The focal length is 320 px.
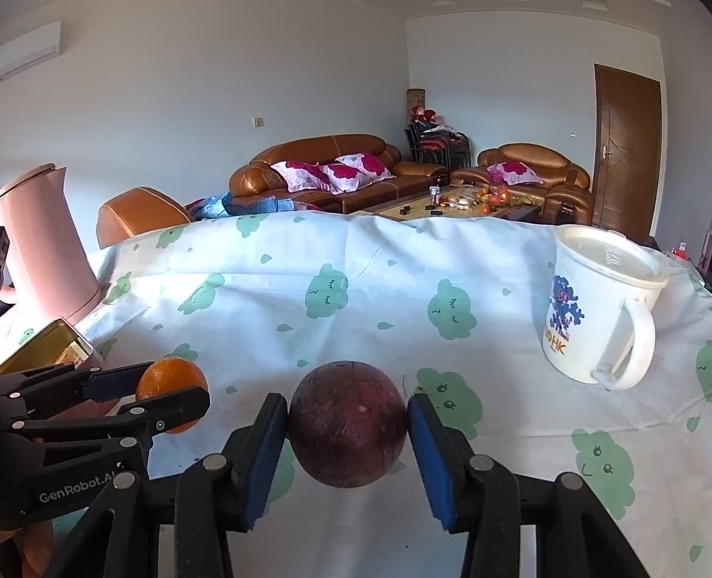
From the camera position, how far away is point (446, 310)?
0.283m

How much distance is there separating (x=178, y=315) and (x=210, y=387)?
5.36 inches

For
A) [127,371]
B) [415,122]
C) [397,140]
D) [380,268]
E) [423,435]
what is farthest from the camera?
[397,140]

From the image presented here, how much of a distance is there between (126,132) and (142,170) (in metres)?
0.362

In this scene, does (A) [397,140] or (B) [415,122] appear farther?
(A) [397,140]

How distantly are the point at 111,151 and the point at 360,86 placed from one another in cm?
281.5

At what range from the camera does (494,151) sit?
3267 millimetres

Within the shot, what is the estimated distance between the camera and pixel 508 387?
19.5cm

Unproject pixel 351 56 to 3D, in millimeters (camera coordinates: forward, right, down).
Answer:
(3044, -31, -2793)

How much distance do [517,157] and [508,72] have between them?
1243mm

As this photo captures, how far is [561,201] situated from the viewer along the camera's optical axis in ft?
8.122

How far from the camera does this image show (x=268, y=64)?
7.909 ft

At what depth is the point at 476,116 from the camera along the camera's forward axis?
350.7cm

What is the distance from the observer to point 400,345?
0.244 metres

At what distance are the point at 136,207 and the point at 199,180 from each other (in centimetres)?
135.0

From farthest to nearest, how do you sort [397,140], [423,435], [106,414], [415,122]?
[397,140]
[415,122]
[106,414]
[423,435]

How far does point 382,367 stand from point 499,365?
0.089 metres

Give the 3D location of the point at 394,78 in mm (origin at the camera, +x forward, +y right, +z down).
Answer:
(3645, 544, -2914)

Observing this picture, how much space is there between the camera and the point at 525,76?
2840 millimetres

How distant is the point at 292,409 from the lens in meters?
0.109

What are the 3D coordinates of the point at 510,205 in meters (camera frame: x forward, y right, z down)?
(1.823, 0.991, -0.555)

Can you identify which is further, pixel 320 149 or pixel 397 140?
pixel 397 140

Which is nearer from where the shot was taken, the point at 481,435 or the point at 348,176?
the point at 481,435
